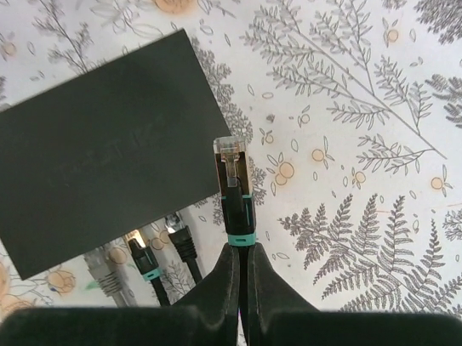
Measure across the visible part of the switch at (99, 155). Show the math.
Actual span ~ 9.8 cm
Edges: (67, 82), (133, 230)
Span in pixels = sqrt((133 - 67)**2 + (230 - 82)**2) = 162 px
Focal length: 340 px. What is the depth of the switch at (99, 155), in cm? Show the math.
Distance from the camera = focal length * actual span / span in pixels = 340 * 9.8 / 162 = 20.6 cm
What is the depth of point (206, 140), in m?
0.205
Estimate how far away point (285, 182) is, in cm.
23.3
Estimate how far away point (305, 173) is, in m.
0.233
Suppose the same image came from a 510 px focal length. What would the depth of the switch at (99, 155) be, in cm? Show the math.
Distance from the camera = focal length * actual span / span in pixels = 510 * 9.8 / 162 = 30.9 cm
